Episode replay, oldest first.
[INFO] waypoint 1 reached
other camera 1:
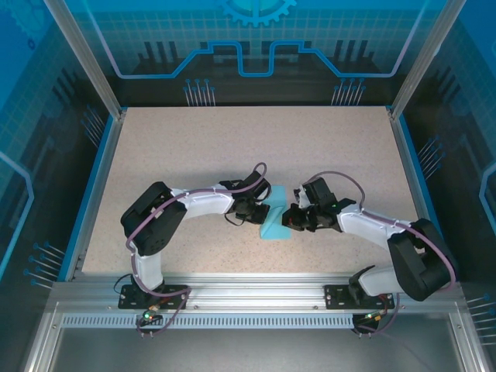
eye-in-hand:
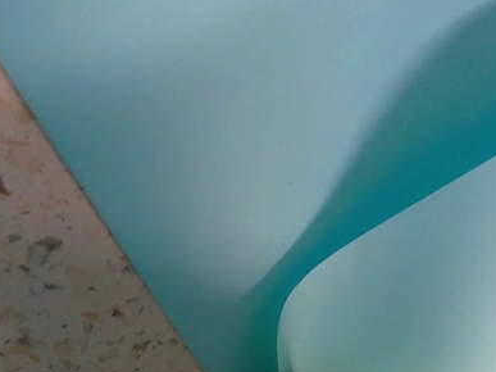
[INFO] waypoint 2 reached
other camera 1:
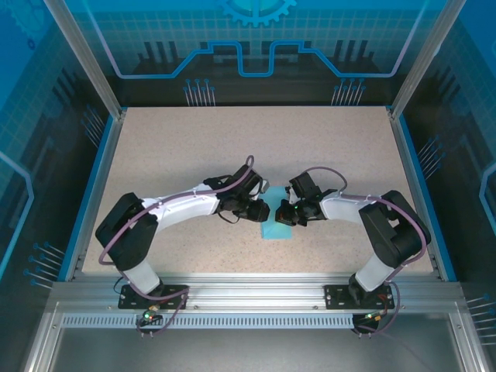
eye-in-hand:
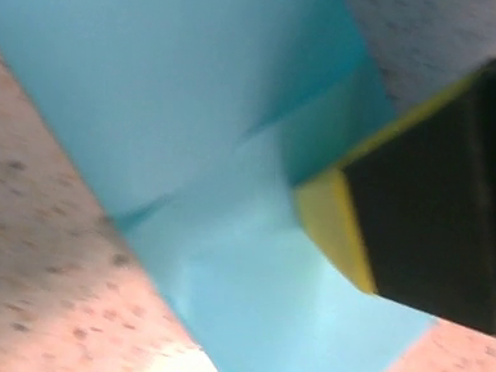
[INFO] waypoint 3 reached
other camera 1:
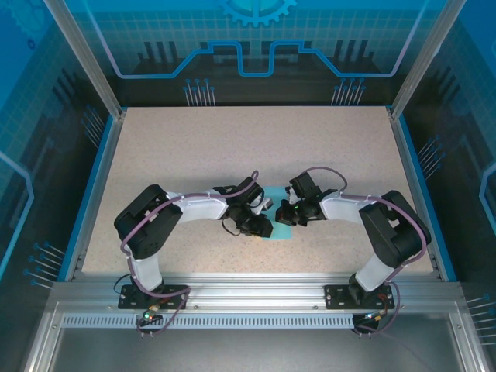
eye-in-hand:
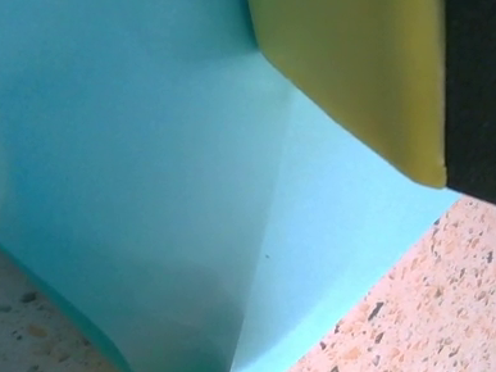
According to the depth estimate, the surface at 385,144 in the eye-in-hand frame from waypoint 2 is 11 cm from the camera.
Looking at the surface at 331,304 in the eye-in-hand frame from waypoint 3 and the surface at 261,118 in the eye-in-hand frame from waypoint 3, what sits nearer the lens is the surface at 261,118 in the eye-in-hand frame from waypoint 3.
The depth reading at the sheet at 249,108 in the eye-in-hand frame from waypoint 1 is 9 cm.
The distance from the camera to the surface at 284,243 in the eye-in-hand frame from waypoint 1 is 9 cm.
